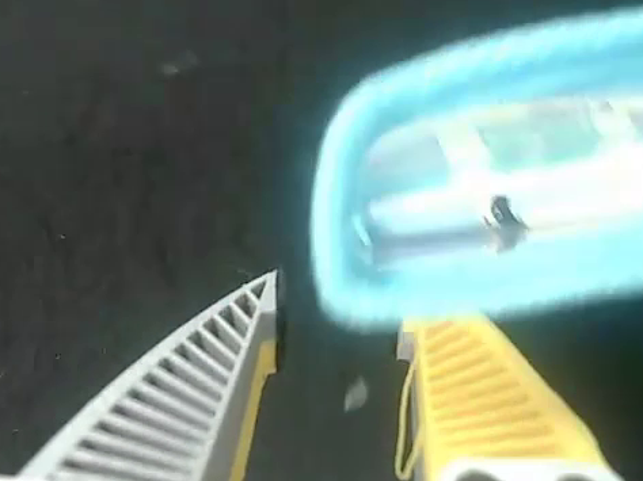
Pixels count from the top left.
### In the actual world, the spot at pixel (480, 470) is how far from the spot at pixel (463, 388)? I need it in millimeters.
That's roughly 21 mm.

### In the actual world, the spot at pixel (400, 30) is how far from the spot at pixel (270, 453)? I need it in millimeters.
That's roughly 217 mm.

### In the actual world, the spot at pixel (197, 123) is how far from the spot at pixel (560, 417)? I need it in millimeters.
That's roughly 271 mm.

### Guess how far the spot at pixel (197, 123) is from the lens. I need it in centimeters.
32.6 cm or so.

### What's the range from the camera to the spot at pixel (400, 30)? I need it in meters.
Approximately 0.320 m.

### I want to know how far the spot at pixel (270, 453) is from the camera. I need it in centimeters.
26.3 cm.

